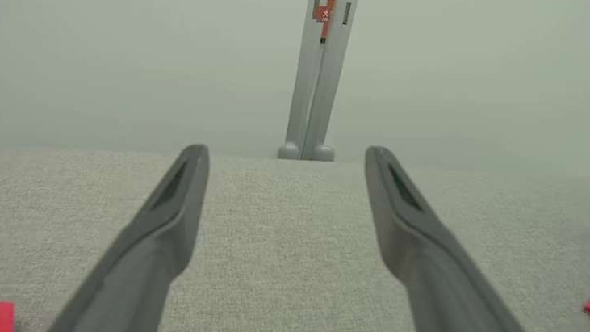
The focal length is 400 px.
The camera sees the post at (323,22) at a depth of 0.64 metres.
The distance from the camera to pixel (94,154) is 0.38 metres.
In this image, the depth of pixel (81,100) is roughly 0.63 metres.
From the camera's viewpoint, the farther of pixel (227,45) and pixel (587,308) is pixel (227,45).
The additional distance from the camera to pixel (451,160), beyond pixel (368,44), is 0.16 metres.
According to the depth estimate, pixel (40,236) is 0.26 metres from the camera.
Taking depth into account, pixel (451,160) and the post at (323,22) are 0.40 metres apart.
